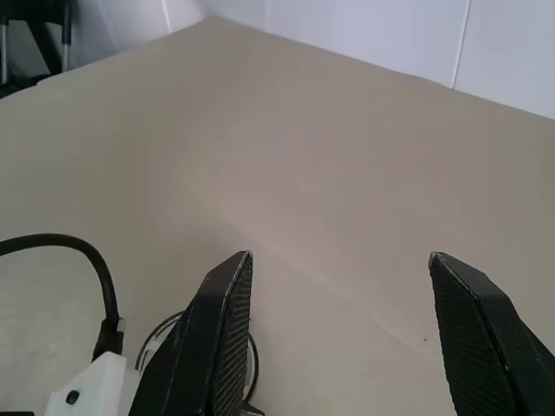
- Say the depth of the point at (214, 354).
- 2.8 in
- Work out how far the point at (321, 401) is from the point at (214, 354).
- 9.9 in
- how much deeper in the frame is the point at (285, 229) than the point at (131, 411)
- 14.3 in
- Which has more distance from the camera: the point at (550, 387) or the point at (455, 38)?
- The point at (455, 38)
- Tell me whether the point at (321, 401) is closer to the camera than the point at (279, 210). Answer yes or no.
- Yes
